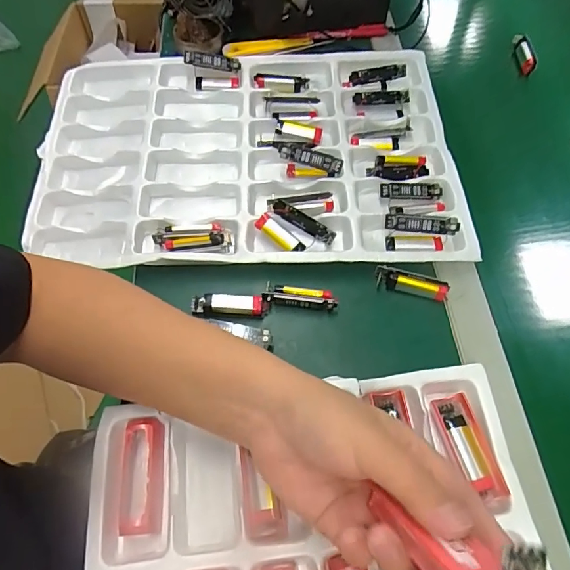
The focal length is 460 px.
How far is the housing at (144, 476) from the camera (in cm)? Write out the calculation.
Edge pixels: (145, 416), (140, 534)
Physical span ≈ 8.9 cm
Span in pixels = √((145 - 140)² + (534 - 416)²) = 118 px
Distance from the camera = focal length × physical span / span in pixels = 460 × 8.9 / 118 = 34.7 cm
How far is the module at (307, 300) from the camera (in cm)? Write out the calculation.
Edge pixels: (268, 292), (337, 302)
Physical span ≈ 6.5 cm
Span in pixels = √((337 - 268)² + (302 - 292)²) = 70 px
Distance from the camera = focal length × physical span / span in pixels = 460 × 6.5 / 70 = 42.7 cm
